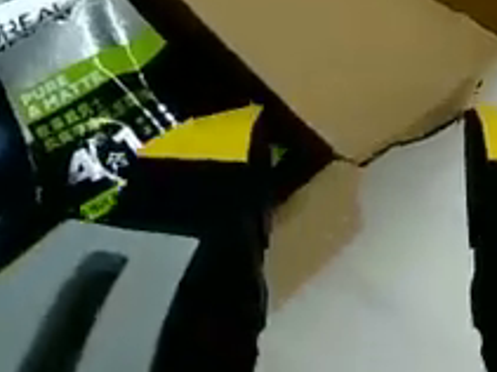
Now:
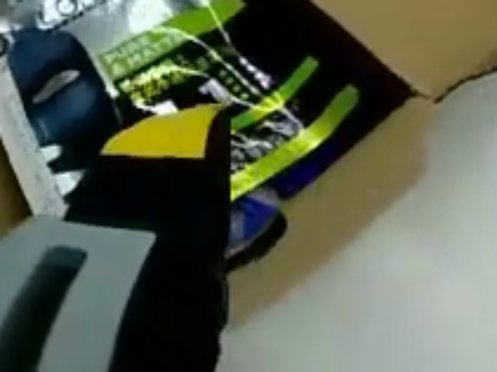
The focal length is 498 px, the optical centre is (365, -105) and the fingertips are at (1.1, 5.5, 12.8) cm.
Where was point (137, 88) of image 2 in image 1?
[53, 133]
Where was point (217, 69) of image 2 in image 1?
[135, 115]
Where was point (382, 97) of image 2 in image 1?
[306, 156]
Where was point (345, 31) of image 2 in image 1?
[262, 83]
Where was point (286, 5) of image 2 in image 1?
[204, 49]
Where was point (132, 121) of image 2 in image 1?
[44, 168]
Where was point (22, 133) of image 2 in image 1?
out of view
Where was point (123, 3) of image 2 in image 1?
[45, 37]
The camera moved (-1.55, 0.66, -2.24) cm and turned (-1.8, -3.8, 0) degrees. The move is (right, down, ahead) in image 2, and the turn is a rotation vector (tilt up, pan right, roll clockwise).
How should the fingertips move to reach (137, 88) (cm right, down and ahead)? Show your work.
Match in image 1: (53, 133)
Lens distortion: too large to triangulate
Depth ≈ 18.0 cm
Right of the camera ≈ -9.4 cm
Down from the camera ≈ 8.0 cm
From the fingertips = (right, down, depth) - fingertips = (-9.4, 8.0, 18.0) - (1.1, 5.5, 12.8) = (-10.5, 2.5, 5.2) cm
Between the fingers? no
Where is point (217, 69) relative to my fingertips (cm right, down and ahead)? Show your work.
Match in image 1: (135, 115)
Lens distortion: too large to triangulate
Depth ≈ 19.4 cm
Right of the camera ≈ -6.2 cm
Down from the camera ≈ 7.3 cm
From the fingertips = (right, down, depth) - fingertips = (-6.2, 7.3, 19.4) - (1.1, 5.5, 12.8) = (-7.3, 1.8, 6.6) cm
Between the fingers? no
